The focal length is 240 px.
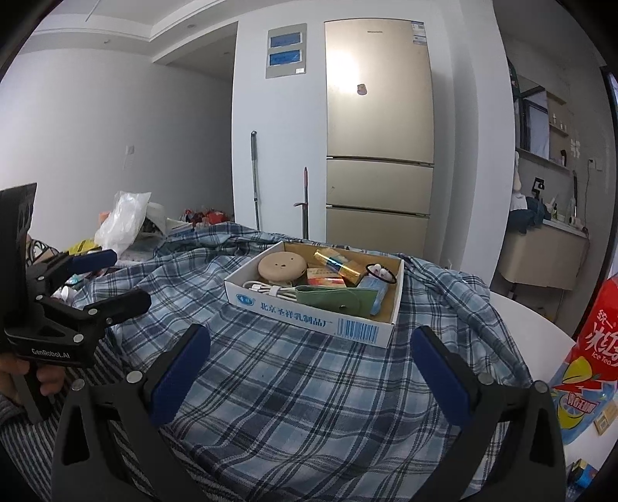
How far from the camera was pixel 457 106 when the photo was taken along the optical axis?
1095 millimetres

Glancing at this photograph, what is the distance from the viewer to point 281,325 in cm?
30.9

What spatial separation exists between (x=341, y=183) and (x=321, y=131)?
0.677 m

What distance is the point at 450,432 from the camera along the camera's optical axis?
5.69 inches

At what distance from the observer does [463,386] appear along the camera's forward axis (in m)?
0.060

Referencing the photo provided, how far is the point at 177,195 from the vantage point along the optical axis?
2.721 metres

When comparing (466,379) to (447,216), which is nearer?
(466,379)

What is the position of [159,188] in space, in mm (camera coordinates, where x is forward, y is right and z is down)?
(2419, -1823, -859)

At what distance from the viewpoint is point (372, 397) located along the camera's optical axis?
0.200m

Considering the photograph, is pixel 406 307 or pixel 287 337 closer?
pixel 287 337

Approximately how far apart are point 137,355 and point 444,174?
178.0 centimetres

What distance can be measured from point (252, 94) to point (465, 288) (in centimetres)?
198.3

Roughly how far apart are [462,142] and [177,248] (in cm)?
157.7

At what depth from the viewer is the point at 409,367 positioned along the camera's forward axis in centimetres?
22.9

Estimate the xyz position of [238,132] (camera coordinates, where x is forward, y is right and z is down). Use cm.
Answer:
(172.0, -57.5, -104.7)

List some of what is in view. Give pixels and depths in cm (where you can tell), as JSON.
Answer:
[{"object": "shallow white cardboard box", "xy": [309, 313], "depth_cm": 28.8}, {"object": "blue plaid shirt", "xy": [294, 390], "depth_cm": 21.1}, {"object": "white table", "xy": [533, 321]}, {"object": "red ice tea bottle", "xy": [595, 348]}]

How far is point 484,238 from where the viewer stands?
40.93 inches

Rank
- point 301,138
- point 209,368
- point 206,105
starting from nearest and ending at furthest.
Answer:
point 209,368
point 301,138
point 206,105
